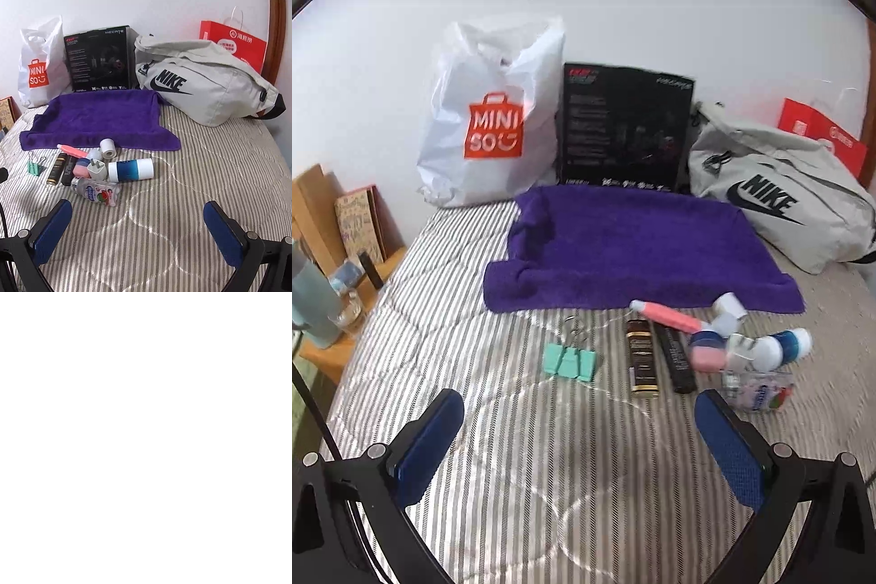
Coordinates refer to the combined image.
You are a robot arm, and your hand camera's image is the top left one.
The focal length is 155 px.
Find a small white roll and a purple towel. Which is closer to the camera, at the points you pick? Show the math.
Small white roll: at (108, 148), depth ≈ 29.5 cm
Purple towel: at (100, 119), depth ≈ 39.7 cm
Comparison: 29.5 < 39.7
Answer: small white roll
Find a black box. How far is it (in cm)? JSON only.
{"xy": [98, 59], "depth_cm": 41.8}
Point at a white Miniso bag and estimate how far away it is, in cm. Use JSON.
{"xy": [40, 66], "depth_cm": 36.1}
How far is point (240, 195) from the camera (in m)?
0.241
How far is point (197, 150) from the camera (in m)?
0.319
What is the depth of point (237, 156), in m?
0.303
